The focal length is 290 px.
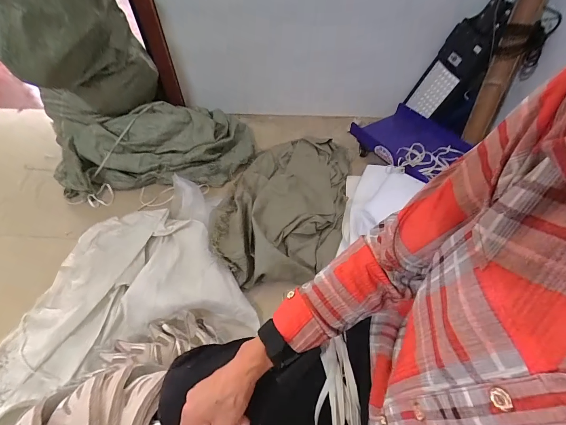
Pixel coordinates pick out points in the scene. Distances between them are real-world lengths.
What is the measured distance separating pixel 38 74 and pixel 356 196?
1.076 m

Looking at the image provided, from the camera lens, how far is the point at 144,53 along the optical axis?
1200 millimetres

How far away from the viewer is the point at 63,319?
0.757 metres

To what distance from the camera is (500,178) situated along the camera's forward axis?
0.204 meters

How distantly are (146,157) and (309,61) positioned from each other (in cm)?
67.1

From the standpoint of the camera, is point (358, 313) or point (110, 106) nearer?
point (358, 313)

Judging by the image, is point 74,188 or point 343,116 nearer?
point 74,188

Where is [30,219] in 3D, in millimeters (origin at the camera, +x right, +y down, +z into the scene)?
(-856, 24, 974)

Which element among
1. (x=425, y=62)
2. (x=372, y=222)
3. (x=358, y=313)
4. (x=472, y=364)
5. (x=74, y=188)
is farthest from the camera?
(x=425, y=62)

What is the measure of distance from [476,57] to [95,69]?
4.591 feet

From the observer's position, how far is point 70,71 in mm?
905

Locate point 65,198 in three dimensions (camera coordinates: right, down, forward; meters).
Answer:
(-0.807, -0.053, 1.065)

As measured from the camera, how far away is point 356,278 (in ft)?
1.097

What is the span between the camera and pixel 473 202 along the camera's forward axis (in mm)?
228

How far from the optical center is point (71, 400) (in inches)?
16.79

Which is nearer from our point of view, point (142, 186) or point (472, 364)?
point (472, 364)

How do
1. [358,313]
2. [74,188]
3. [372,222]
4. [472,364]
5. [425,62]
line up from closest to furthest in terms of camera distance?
[472,364] → [358,313] → [372,222] → [74,188] → [425,62]

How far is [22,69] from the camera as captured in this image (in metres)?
0.824

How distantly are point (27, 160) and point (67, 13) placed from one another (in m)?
0.710

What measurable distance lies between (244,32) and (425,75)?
100.0cm

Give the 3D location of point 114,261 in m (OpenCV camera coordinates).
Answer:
(-0.501, 0.146, 0.854)

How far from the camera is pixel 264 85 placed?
1117mm

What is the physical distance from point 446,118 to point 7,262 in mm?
1720
